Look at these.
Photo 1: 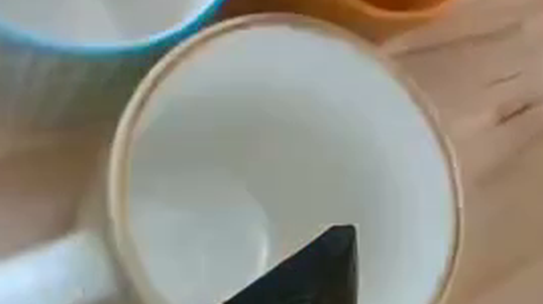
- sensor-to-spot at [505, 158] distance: 362 millimetres.
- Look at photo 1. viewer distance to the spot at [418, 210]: 184 millimetres.
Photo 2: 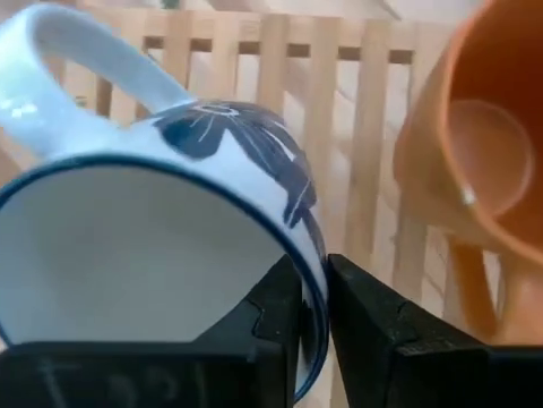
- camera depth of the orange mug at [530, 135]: 180 millimetres.
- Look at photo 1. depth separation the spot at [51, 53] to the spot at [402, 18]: 53 millimetres.
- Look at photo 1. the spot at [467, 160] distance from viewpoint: 348 millimetres.
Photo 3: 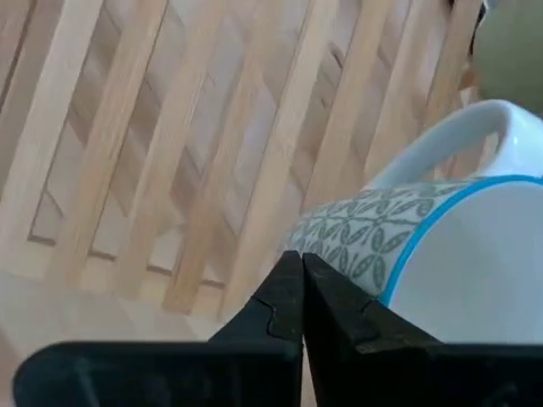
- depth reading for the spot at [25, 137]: 166 millimetres.
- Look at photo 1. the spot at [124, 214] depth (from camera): 152 millimetres.
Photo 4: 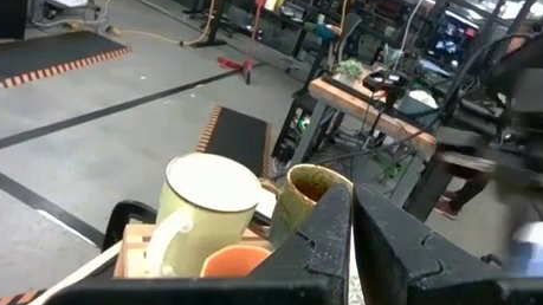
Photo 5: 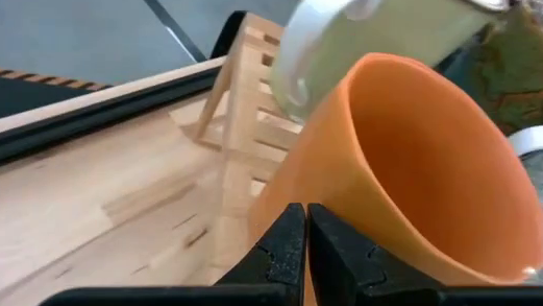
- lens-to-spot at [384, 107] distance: 141 millimetres.
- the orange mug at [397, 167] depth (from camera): 156 millimetres.
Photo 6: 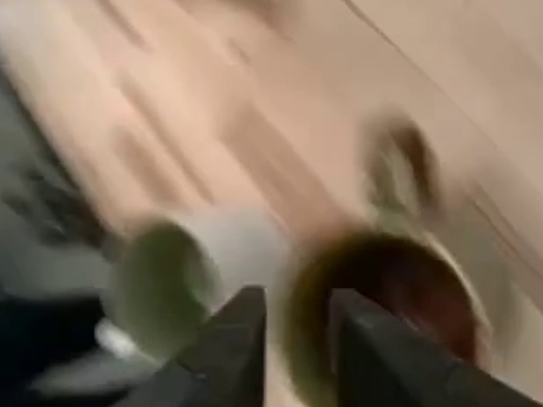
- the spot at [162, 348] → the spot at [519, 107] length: 252 millimetres.
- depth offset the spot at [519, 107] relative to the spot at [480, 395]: 246 millimetres.
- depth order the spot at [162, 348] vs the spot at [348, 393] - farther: The spot at [162, 348].
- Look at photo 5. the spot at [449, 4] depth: 145 millimetres.
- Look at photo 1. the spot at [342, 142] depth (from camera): 199 millimetres.
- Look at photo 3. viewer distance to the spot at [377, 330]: 62 millimetres.
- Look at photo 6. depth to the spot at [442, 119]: 334 millimetres.
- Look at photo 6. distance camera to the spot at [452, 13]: 327 millimetres.
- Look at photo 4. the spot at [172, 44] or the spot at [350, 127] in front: The spot at [350, 127].
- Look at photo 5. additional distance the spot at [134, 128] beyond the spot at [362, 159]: 276 millimetres.
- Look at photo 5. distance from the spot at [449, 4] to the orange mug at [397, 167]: 74 millimetres.
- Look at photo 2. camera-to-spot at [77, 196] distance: 102 millimetres.
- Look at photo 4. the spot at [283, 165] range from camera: 2696 millimetres.
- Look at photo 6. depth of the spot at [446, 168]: 334 millimetres.
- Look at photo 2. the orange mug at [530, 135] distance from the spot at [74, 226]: 204 millimetres.
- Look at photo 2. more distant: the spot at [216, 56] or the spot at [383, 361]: The spot at [216, 56].
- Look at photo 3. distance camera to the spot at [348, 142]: 188 millimetres.
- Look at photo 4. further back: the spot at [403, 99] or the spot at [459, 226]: The spot at [459, 226].
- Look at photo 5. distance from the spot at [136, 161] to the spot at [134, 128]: 42 millimetres.
